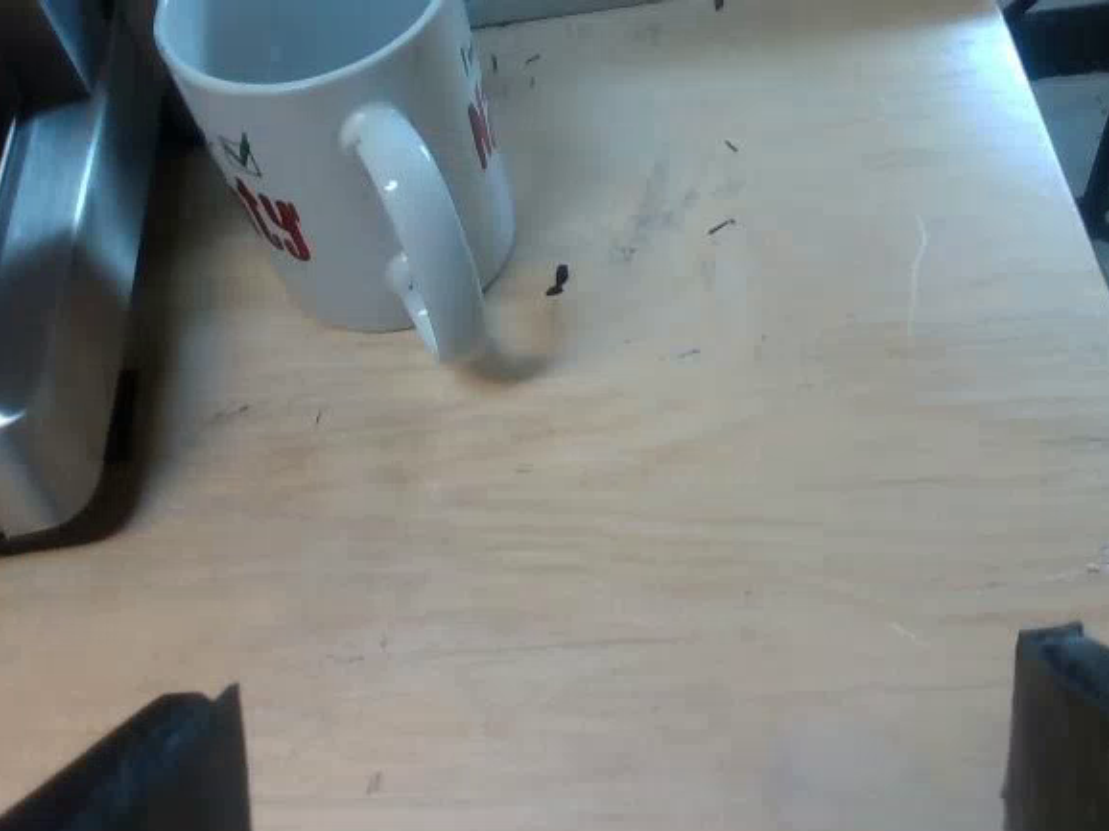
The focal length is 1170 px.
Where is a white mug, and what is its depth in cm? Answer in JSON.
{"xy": [340, 110], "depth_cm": 29.6}
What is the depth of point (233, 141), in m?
0.31
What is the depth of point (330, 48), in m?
0.36
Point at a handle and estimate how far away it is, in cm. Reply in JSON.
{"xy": [434, 277], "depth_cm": 30.5}
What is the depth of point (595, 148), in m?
0.41
